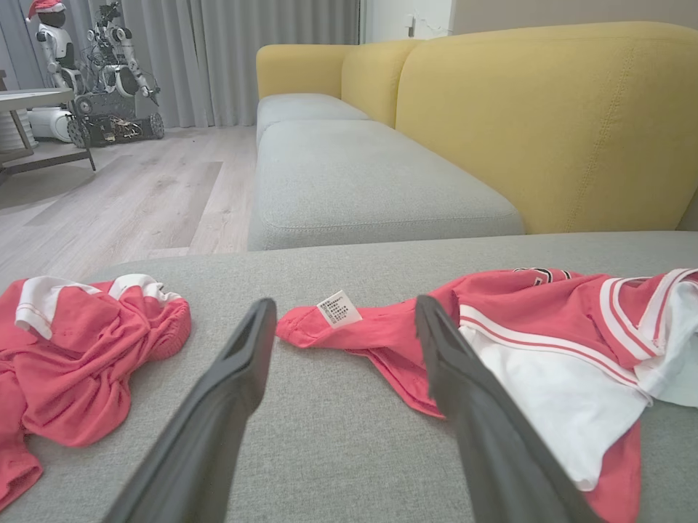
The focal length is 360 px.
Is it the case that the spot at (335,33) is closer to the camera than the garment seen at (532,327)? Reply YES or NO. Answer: NO
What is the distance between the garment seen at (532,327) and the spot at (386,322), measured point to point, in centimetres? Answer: 12.9
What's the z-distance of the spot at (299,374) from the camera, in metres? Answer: 0.282
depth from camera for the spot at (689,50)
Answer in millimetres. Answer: 583
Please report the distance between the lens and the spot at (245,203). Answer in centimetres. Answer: 166.6
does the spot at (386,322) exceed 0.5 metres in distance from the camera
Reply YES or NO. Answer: NO
